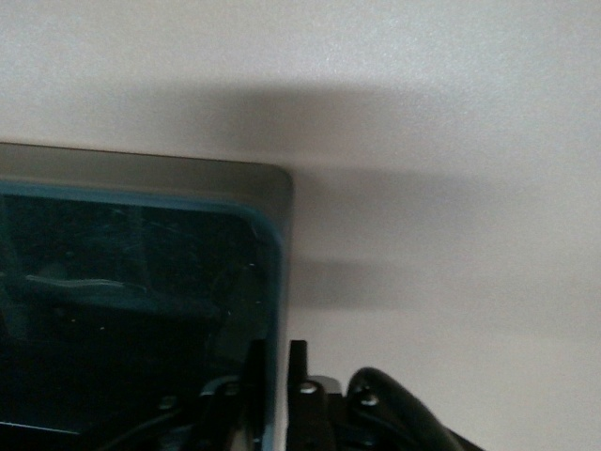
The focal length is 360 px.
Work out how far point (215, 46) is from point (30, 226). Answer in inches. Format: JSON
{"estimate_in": 5.9}
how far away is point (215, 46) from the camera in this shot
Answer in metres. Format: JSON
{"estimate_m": 0.179}
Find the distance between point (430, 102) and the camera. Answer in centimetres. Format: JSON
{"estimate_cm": 17.8}
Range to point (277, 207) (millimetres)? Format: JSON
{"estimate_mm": 145}
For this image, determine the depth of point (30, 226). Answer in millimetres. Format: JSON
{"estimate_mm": 212}
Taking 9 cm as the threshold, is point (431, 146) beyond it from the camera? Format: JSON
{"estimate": true}
